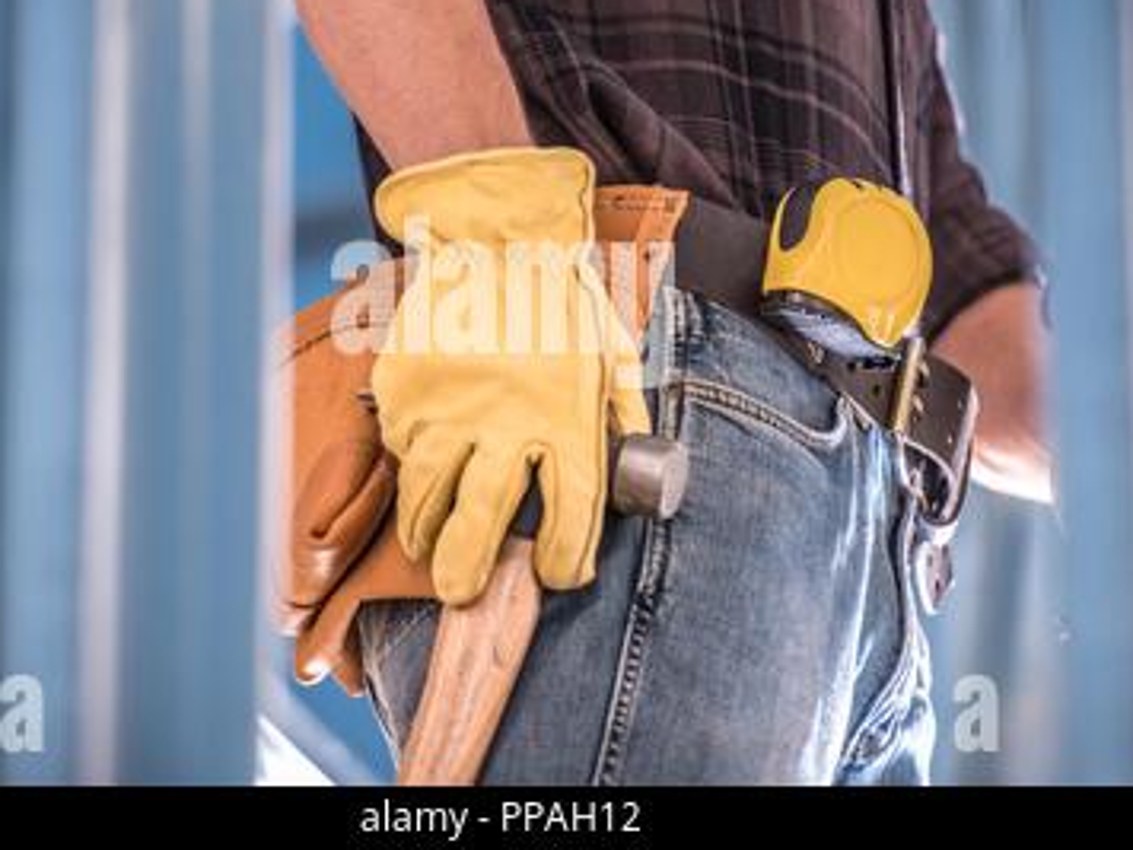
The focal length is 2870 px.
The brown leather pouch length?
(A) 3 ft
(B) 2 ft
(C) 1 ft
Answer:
C
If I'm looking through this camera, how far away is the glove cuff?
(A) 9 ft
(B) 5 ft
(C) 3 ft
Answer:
B
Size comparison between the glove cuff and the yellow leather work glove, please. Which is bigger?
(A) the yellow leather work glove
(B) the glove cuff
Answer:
A
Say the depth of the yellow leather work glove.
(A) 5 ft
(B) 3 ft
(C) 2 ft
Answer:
A
